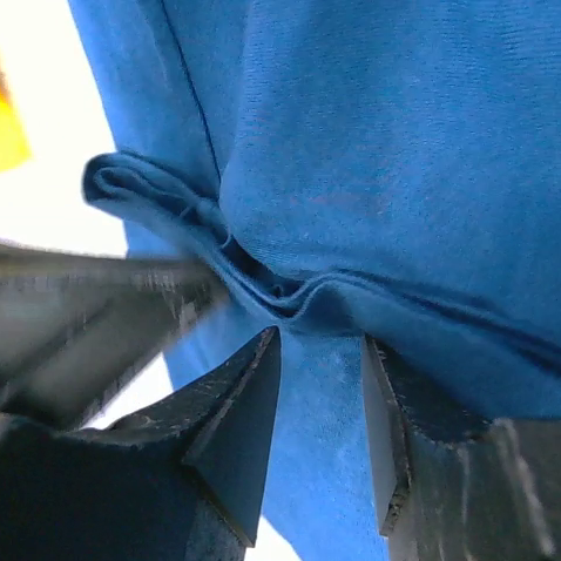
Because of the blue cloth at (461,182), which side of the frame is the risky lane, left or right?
right
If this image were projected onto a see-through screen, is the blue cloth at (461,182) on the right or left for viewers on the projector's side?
right
